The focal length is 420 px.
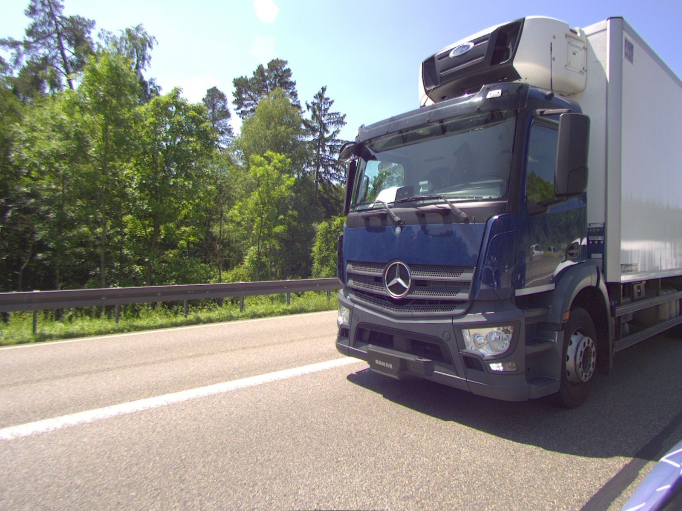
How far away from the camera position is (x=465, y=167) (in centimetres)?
530

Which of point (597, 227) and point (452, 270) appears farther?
point (597, 227)

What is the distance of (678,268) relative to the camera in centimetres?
604

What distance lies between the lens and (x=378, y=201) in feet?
15.2

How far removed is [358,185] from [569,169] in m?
2.40

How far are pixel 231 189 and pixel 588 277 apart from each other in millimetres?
30141

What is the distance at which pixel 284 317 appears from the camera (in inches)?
369

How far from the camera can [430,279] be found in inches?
160

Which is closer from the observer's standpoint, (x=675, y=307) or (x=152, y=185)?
(x=675, y=307)

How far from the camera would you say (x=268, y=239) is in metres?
23.3

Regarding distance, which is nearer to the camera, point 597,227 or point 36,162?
point 597,227

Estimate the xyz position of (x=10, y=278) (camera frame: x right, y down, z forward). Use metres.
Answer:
(-19.47, 1.31, 24.63)

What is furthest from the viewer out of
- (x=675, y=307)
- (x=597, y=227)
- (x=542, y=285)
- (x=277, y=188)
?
(x=277, y=188)

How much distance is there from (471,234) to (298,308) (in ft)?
23.6

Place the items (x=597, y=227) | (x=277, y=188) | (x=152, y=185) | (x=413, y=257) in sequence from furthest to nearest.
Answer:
(x=277, y=188) > (x=152, y=185) > (x=597, y=227) > (x=413, y=257)

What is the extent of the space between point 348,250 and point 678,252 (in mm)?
4837

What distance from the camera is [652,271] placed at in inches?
206

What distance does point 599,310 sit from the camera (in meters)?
4.71

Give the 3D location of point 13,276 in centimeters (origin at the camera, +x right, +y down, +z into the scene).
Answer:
(-1670, 101, 2138)

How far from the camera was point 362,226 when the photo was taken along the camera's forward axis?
4.77 meters

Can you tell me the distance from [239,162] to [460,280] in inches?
1268

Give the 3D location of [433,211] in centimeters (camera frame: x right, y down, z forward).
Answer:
(86, -39, 394)

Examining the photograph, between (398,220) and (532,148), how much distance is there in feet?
5.92
